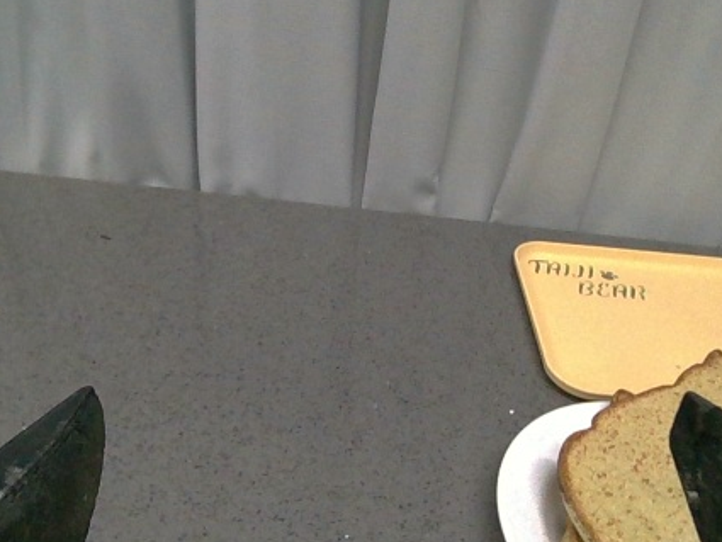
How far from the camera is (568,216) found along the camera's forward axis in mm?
739

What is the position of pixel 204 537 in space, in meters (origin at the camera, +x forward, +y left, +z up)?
(0.384, 0.091, -0.155)

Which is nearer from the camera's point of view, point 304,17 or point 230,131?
point 304,17

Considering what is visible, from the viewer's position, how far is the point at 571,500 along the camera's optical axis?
14.80 inches

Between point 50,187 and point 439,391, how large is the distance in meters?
0.51

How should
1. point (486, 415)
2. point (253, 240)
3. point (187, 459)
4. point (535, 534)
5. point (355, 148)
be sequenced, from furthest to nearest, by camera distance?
point (355, 148) → point (253, 240) → point (486, 415) → point (187, 459) → point (535, 534)

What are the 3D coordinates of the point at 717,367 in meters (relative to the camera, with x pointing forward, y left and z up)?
(0.424, -0.217, -0.059)

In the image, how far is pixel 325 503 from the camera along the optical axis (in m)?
0.41

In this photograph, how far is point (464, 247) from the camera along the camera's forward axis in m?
0.71

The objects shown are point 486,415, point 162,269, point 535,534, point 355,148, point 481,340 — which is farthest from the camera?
point 355,148

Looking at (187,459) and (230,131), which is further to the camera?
(230,131)

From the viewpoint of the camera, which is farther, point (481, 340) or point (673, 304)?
point (673, 304)

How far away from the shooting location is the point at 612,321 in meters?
0.61

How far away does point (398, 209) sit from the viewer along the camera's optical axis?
29.58 inches

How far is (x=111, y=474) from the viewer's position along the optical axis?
0.42 metres

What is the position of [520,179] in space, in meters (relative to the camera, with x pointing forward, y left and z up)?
(0.713, -0.164, 0.094)

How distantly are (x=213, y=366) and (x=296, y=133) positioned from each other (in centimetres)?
30.2

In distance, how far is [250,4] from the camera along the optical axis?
647 millimetres

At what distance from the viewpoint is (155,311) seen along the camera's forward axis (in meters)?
0.57

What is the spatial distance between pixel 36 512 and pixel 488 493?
0.39m

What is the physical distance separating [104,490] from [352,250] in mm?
350

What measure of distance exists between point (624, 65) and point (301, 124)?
0.32 metres

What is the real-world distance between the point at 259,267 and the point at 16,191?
31.7 centimetres
